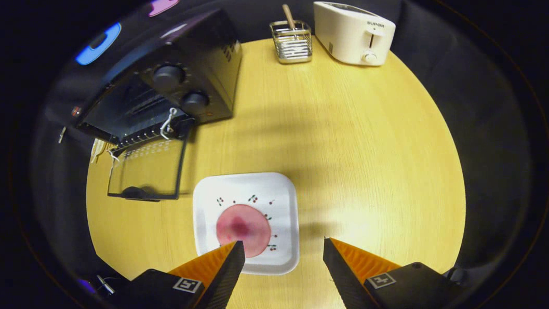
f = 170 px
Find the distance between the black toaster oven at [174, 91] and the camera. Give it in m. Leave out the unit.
0.187
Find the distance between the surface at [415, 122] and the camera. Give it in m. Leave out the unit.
0.221
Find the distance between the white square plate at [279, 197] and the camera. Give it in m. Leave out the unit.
0.218
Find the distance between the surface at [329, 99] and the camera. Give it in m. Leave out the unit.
0.268
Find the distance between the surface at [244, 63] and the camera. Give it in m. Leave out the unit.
0.360
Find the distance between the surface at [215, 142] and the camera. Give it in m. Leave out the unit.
0.278
